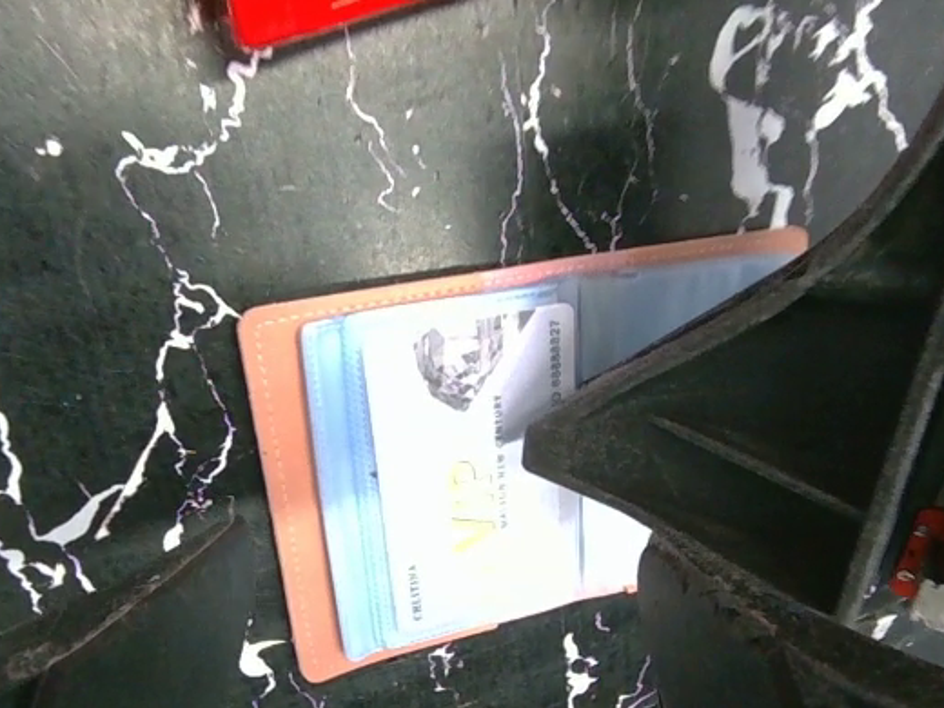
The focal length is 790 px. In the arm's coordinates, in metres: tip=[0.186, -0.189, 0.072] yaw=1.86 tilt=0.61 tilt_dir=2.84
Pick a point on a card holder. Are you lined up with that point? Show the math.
Card holder: at (618, 271)
Where the gripper would land if lowered straight down: (369, 447)
Gap right in the image ≈ 0.071 m
Gap up in the image ≈ 0.037 m
Image right, in the arm's axes = (cos(yaw), sin(yaw)) = (cos(1.86), sin(1.86)) = (-0.285, 0.958)
Image up, in the arm's axes = (-sin(yaw), cos(yaw)) = (-0.958, -0.285)
Move = gap right * image right + gap up * image up = 0.071 * (-0.285, 0.958) + 0.037 * (-0.958, -0.285) = (-0.056, 0.057) m
Target = tip + move = (0.186, -0.189) + (-0.056, 0.057) = (0.130, -0.132) m
Distance to move = sqrt((-0.056)^2 + 0.057^2) = 0.080 m
Lined up (within 0.02 m)? 0.080 >= 0.02, so no
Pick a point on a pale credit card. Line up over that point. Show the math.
Pale credit card: at (469, 371)
Where the gripper would land if lowered straight down: (369, 447)
Gap right in the image ≈ 0.025 m
Gap up in the image ≈ 0.018 m
Image right, in the arm's axes = (cos(yaw), sin(yaw)) = (cos(1.86), sin(1.86)) = (-0.285, 0.958)
Image up, in the arm's axes = (-sin(yaw), cos(yaw)) = (-0.958, -0.285)
Move = gap right * image right + gap up * image up = 0.025 * (-0.285, 0.958) + 0.018 * (-0.958, -0.285) = (-0.024, 0.019) m
Target = tip + move = (0.186, -0.189) + (-0.024, 0.019) = (0.162, -0.170) m
Distance to move = sqrt((-0.024)^2 + 0.019^2) = 0.031 m
Lined up before moving (within 0.02 m)? 0.031 >= 0.02, so no
